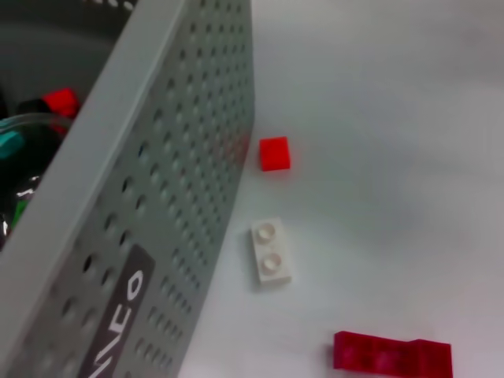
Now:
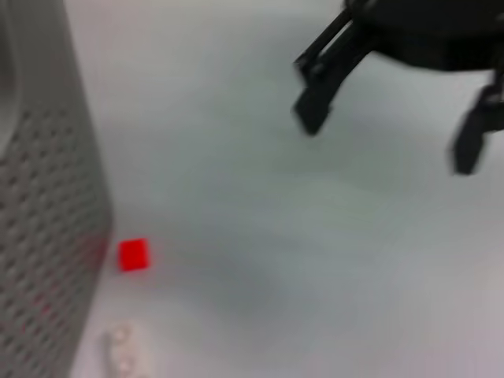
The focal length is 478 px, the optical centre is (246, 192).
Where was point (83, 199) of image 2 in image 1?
[238, 81]
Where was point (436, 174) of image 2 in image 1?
out of view
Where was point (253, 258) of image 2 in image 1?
[405, 166]
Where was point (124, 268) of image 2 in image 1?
[263, 168]
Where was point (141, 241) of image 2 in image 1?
[283, 139]
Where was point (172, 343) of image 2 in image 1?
[316, 247]
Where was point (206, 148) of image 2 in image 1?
[351, 44]
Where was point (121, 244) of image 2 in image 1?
[261, 142]
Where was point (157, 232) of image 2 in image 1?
[297, 133]
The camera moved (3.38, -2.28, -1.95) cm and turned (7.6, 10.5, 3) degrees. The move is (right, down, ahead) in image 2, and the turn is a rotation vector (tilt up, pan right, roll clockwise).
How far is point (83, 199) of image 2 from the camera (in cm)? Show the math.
Match in image 1: (238, 81)
Lens distortion: small
With the camera's turn undone = (238, 81) rotated by (-7.6, -10.5, -3) degrees = (146, 148)
Shift in x = 146 - 83 = 63 px
Pixels from centre = 146 - 246 = -100 px
Depth = (focal length * move right - pixels from centre * move ahead) / shift = (478 * 3.38 - (-100) * (-1.95)) / 63 = (1615.64 - 195) / 63 = 1420.64 / 63 = 22.5 cm
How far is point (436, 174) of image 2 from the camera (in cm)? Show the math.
Match in image 1: out of view, so can't triangulate
Depth by eye: about 34.4 cm
